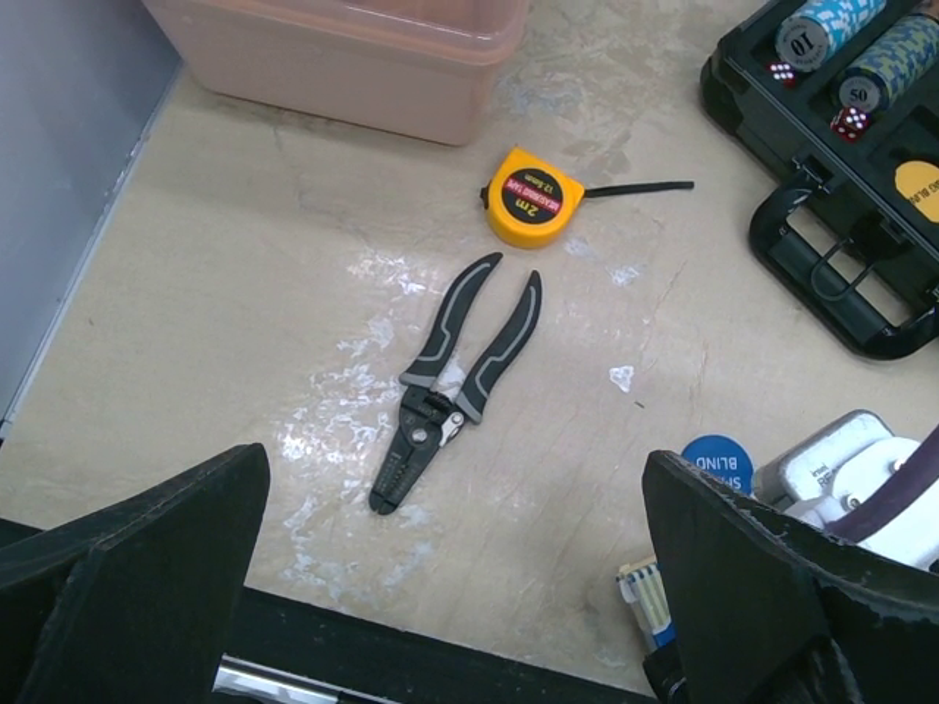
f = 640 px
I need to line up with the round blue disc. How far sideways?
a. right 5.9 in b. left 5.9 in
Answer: a. right 5.9 in
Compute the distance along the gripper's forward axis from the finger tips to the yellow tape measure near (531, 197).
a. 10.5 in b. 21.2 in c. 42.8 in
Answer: a. 10.5 in
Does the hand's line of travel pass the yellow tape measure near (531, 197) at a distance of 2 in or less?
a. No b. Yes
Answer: a. No
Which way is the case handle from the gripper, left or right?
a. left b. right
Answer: b. right
